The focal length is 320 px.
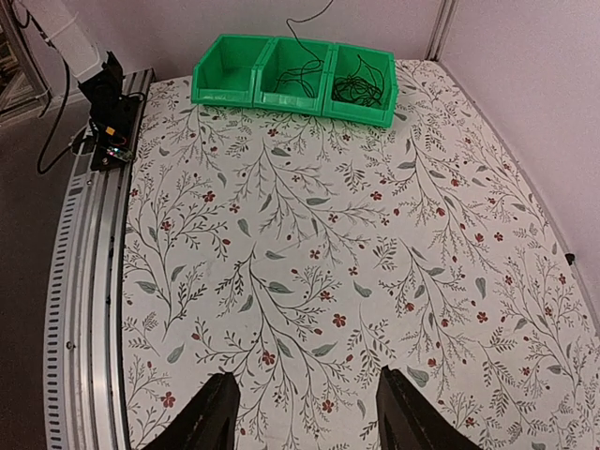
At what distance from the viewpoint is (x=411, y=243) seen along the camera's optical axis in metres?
0.43

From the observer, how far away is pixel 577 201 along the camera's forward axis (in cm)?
42.0

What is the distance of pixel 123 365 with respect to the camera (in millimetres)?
326

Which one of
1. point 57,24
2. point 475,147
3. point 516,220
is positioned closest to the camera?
point 57,24

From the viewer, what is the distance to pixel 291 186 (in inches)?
18.70

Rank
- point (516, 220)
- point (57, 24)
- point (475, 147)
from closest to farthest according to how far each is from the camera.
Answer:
point (57, 24) → point (516, 220) → point (475, 147)

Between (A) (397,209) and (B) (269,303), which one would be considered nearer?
(B) (269,303)

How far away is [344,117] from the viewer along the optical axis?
20.44 inches

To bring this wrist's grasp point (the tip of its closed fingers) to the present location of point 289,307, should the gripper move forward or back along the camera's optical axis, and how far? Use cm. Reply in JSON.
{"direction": "forward", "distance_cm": 28.6}

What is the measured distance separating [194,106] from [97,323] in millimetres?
427

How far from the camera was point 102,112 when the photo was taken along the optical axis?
45.9cm

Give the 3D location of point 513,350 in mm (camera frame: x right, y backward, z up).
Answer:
(291, -349, -175)

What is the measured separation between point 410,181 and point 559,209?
31.2 centimetres

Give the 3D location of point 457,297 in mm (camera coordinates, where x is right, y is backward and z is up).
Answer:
(211, -390, -101)

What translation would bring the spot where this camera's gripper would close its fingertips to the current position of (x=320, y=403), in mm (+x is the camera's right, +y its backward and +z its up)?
(20, -227, -151)

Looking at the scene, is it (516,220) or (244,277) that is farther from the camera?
(516,220)

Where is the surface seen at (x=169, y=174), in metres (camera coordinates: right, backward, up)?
(-0.212, -0.479, 0.077)

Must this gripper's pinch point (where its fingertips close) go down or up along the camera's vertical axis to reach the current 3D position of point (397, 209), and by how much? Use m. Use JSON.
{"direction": "up", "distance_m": 0.072}

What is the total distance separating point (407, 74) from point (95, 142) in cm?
68.5

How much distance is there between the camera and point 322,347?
35.5cm

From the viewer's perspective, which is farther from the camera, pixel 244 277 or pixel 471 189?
pixel 471 189

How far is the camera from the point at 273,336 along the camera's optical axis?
0.36 meters

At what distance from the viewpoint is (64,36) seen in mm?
328

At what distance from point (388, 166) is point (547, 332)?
37.0 centimetres

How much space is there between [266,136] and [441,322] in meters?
0.40

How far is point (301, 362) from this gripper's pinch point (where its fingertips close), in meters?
0.27

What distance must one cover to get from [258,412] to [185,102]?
1.817 feet
